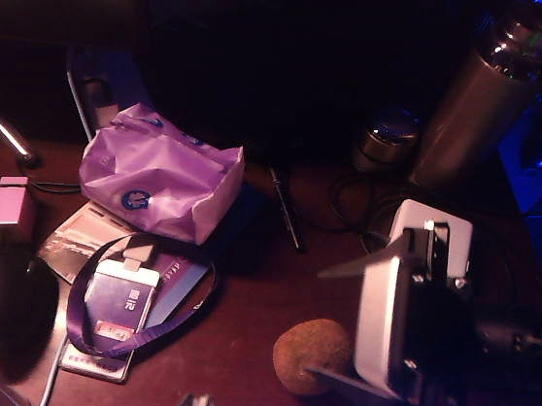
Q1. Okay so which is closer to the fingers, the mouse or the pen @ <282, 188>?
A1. mouse

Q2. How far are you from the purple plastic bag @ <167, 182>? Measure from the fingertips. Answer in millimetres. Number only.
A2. 326

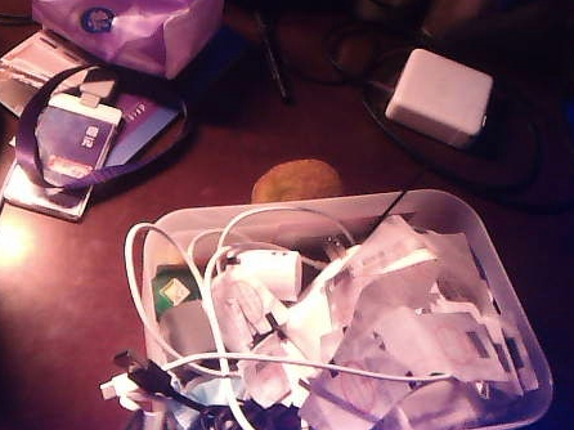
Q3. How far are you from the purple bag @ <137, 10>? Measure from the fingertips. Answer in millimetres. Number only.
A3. 413

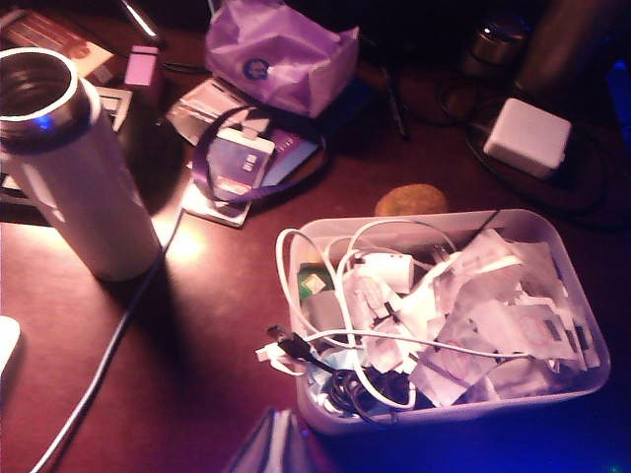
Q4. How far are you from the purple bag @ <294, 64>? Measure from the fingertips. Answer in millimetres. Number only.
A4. 409

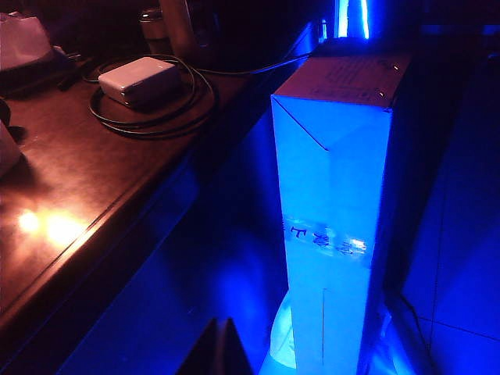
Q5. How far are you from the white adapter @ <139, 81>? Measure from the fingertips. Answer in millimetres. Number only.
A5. 391

